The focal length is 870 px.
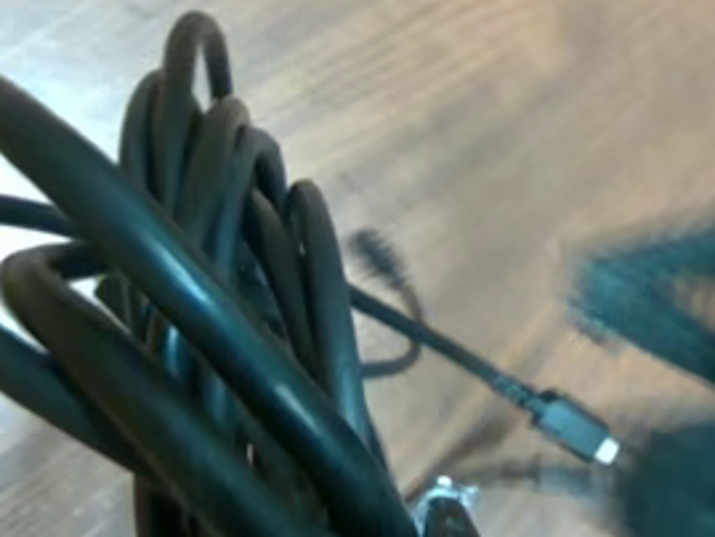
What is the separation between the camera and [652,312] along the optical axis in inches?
7.84

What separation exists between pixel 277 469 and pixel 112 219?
0.096 feet

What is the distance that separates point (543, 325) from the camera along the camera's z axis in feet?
1.330

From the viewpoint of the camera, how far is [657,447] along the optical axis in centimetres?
10.8

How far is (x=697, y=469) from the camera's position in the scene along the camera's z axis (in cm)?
10.6

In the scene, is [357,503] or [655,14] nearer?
[357,503]

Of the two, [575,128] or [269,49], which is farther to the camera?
[575,128]

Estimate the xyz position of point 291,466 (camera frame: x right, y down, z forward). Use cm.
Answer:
(-0.6, 1.9, 8.6)

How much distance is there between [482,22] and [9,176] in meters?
0.232

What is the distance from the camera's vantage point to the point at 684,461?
107 mm

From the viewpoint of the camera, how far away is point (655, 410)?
1.379 ft

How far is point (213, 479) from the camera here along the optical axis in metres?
0.078

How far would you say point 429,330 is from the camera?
0.384m

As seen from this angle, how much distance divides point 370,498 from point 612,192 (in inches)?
14.93

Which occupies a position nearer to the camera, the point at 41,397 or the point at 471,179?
the point at 41,397

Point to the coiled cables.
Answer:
[184, 352]

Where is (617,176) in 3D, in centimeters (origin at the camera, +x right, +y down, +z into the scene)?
(13.4, -4.7, 43.7)

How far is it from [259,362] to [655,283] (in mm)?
141
